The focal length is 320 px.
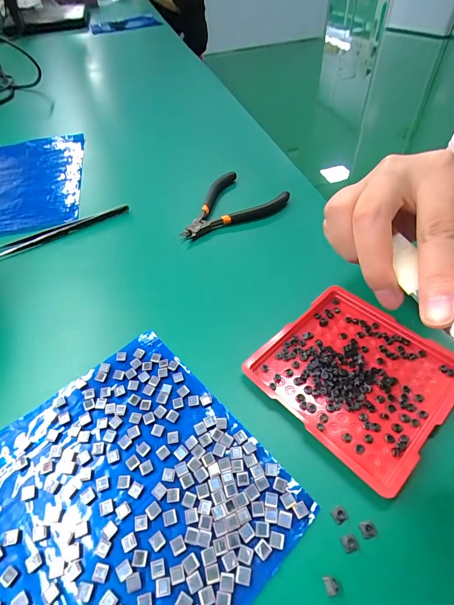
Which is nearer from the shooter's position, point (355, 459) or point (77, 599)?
point (77, 599)

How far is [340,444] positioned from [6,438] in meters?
0.190

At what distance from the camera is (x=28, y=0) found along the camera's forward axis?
1.268 metres

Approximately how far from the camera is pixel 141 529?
0.153 m

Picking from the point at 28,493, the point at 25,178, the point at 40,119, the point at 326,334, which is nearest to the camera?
the point at 28,493

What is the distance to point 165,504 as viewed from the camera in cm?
15.9

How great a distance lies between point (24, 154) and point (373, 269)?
19.25 inches

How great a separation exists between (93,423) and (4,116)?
28.60 inches

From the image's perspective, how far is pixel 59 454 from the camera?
179 millimetres

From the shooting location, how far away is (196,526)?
0.152m

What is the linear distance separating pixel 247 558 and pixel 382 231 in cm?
16.1

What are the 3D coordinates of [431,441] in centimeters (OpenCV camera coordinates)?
(10.6, 7.2, 16.6)

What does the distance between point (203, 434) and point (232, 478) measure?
0.027 meters

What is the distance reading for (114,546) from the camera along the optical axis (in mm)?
150

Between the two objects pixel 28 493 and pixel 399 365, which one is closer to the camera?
pixel 28 493

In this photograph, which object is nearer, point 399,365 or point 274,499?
point 274,499

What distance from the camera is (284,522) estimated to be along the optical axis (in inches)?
5.93

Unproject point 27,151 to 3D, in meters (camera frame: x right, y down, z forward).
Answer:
(-0.277, -0.209, 0.444)

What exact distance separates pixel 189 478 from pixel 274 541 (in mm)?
49

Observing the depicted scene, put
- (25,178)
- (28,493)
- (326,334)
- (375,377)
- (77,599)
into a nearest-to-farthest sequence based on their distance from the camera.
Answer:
(77,599) → (28,493) → (375,377) → (326,334) → (25,178)

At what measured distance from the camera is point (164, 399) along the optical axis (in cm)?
19.5

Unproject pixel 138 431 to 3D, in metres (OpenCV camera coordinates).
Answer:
(-0.050, 0.074, 0.184)

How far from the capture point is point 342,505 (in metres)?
0.156
